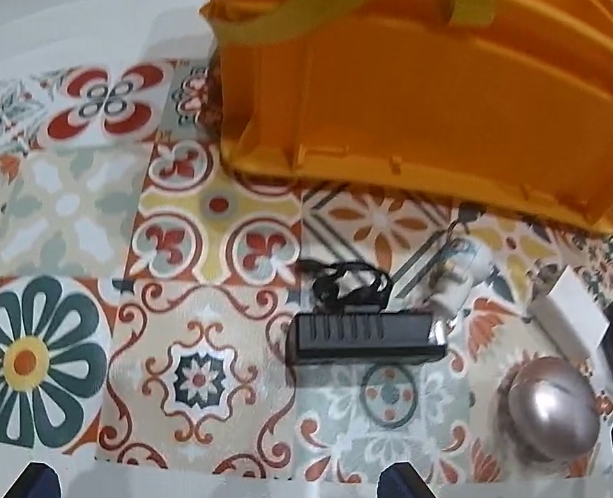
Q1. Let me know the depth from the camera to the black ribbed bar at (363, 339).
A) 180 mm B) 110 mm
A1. A

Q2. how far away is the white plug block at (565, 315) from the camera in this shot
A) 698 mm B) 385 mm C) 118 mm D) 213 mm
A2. D

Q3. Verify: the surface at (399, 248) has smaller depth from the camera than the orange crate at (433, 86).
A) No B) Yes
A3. A

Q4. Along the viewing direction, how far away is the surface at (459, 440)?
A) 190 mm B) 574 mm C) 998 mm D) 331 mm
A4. A

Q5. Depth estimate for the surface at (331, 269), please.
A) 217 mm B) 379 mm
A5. A

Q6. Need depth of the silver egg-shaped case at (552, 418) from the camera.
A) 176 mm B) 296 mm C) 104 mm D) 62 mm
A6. A

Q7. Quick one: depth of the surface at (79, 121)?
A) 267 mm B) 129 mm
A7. A

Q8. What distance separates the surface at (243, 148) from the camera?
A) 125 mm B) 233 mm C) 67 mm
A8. B

